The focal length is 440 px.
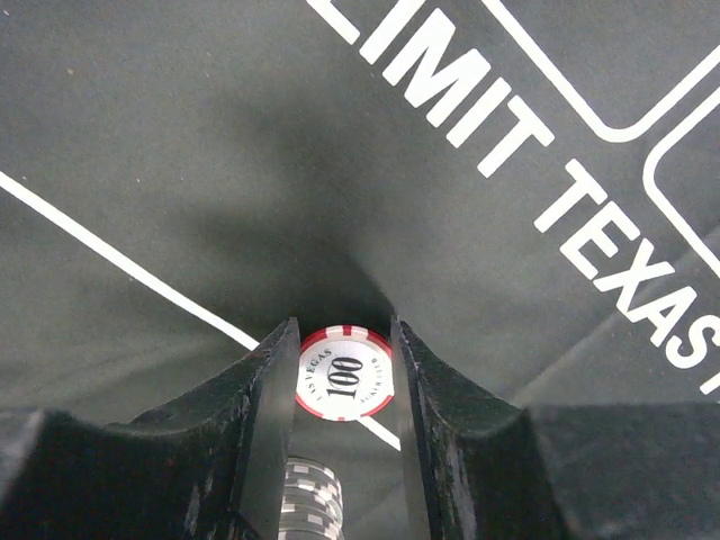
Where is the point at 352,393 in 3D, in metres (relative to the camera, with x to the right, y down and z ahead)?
(-0.004, 0.042, 0.155)

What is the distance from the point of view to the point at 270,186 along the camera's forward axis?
13.2 centimetres

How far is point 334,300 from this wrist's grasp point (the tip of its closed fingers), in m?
0.011

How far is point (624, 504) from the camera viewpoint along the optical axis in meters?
0.030

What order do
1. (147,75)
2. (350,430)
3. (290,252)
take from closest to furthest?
(147,75) < (290,252) < (350,430)

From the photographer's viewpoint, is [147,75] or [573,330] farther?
[573,330]

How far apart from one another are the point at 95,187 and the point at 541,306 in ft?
0.488

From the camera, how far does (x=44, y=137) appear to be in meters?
0.124

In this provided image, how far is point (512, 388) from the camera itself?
0.168 m

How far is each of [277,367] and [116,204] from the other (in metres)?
0.073

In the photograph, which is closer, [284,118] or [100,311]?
[284,118]

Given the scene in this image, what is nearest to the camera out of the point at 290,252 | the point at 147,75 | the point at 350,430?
the point at 147,75

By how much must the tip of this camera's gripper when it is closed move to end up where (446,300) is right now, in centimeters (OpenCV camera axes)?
(3.4, -1.0, 0.2)

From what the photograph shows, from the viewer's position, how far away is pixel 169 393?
0.161m

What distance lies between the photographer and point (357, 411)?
0.158 meters

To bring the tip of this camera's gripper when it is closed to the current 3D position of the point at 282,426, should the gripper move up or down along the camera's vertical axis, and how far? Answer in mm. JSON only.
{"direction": "down", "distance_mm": 21}

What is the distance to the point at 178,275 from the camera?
0.143 meters

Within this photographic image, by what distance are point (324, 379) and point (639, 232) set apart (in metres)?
0.116

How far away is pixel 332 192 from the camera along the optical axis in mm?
134

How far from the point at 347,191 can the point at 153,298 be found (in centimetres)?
7.3

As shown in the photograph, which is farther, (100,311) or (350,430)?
(350,430)

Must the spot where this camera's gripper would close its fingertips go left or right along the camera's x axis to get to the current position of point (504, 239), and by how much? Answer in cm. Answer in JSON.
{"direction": "right", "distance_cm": 5.2}

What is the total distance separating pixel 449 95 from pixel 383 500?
0.535ft

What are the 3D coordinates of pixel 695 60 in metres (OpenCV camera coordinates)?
(0.094, -0.060, 0.124)

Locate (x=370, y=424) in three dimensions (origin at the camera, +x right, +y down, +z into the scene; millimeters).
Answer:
(3, 59, 172)

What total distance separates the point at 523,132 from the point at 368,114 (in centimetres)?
4.6

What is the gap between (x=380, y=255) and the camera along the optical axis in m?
0.143
